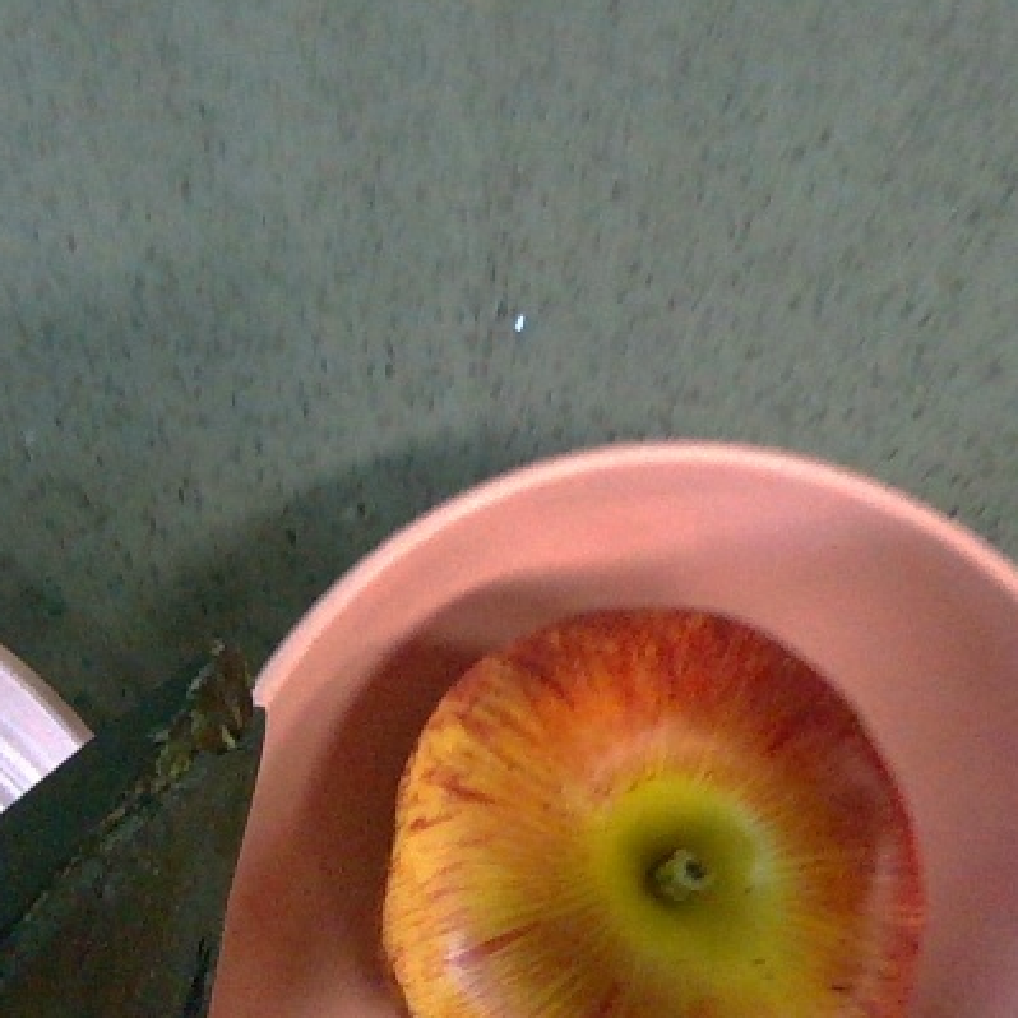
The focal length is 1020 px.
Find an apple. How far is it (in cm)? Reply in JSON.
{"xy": [654, 827], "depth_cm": 12.1}
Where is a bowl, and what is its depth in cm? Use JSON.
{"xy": [445, 585], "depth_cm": 14.1}
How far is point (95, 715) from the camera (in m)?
0.18
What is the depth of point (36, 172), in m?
0.23
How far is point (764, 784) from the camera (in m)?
0.12
